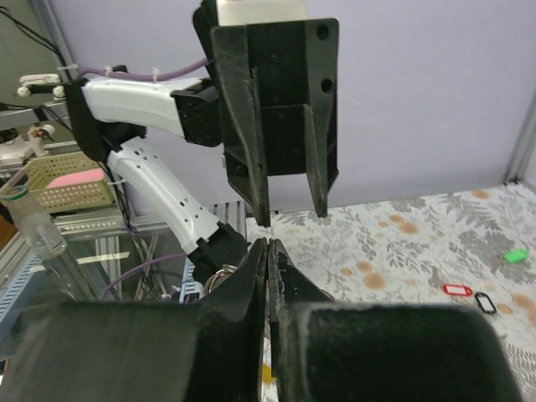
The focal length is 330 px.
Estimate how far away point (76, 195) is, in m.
0.880
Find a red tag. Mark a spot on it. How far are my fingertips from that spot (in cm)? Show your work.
Where the fingertips would meet: pixel (269, 245), depth ≈ 14.9 cm
Red tag: pixel (450, 289), depth ≈ 57.5 cm
Ahead = object depth − fingertip depth = 57.5 − 14.9 = 42.6 cm
Right of the fingertips ≈ 31.9 cm
Down from the fingertips ≈ 13.1 cm
Total distance = √(ahead² + right² + down²) = √(42.6² + 31.9² + 13.1²) = 54.8 cm
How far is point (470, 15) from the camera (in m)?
0.653
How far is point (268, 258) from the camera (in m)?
0.118
